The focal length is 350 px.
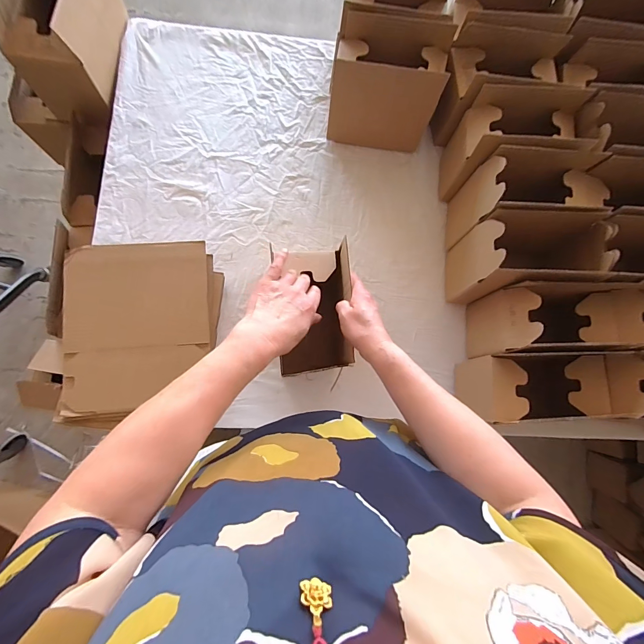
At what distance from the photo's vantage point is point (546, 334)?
0.635 meters

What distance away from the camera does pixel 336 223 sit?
27.93 inches

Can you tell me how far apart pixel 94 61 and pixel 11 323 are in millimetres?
1101

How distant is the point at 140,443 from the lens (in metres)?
0.293

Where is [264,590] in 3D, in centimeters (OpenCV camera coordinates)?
(-3.0, 14.2, 18.3)

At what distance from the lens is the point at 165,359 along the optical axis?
1.948 ft

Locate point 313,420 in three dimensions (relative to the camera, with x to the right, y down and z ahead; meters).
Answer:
(-0.011, 0.119, 0.416)

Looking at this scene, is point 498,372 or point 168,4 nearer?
point 498,372

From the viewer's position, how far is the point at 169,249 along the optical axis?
24.17 inches

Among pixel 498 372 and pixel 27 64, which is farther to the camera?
pixel 27 64

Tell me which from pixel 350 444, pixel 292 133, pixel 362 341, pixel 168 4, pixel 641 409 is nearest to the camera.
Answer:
pixel 350 444

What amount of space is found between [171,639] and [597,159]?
0.822 metres

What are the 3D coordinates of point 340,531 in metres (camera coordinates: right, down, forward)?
(0.012, 0.134, 0.222)

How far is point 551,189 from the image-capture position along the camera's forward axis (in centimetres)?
59.0

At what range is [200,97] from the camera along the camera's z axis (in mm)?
724

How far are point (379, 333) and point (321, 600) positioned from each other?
0.999 ft

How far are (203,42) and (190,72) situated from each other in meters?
0.077

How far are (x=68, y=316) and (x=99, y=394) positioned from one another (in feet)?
0.476

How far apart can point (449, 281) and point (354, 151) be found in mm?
342

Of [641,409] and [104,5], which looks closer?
[641,409]

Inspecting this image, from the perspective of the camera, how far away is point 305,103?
2.444 ft

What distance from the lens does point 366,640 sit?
0.524 feet

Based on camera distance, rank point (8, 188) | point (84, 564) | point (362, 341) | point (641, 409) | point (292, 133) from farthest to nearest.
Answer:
point (8, 188)
point (292, 133)
point (641, 409)
point (362, 341)
point (84, 564)
